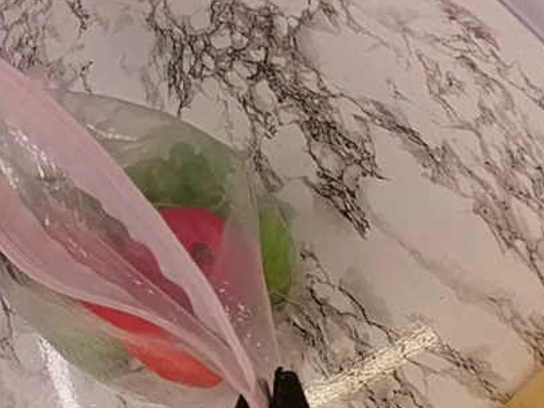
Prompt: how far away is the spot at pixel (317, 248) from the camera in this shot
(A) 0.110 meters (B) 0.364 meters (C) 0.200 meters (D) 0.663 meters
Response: B

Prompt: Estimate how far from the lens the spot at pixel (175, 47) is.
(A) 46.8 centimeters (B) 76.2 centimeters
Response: A

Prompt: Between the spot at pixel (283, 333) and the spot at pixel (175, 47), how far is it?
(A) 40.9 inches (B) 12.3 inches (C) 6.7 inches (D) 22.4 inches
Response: B

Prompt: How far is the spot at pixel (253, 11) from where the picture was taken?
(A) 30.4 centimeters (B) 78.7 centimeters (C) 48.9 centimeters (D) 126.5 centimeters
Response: C

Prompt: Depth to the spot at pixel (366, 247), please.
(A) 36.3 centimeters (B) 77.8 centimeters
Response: A

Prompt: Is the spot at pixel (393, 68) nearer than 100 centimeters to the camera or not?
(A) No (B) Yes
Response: B

